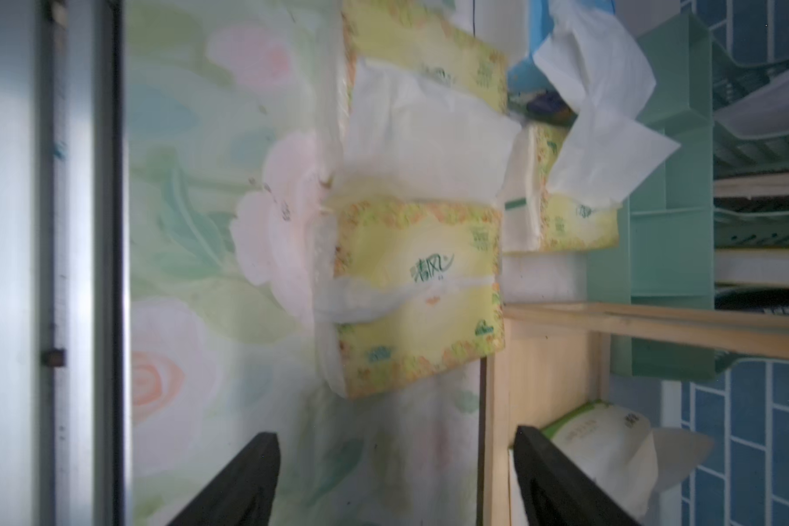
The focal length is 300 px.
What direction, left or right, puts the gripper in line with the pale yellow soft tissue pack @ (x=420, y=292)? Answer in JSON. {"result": "right"}
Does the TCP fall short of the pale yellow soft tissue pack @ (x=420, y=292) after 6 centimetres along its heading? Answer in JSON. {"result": true}
